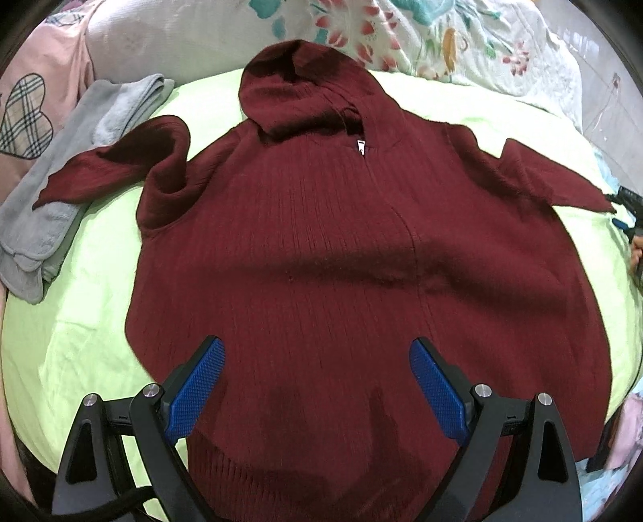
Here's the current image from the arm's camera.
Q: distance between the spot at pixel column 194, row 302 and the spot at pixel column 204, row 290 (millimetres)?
10
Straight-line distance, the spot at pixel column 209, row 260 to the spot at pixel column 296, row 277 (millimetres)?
64
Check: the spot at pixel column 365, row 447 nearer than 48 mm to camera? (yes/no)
no
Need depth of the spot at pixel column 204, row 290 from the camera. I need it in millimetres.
154
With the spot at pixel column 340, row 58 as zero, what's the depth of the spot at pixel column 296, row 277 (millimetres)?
-144
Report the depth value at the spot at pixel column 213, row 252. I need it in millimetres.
167
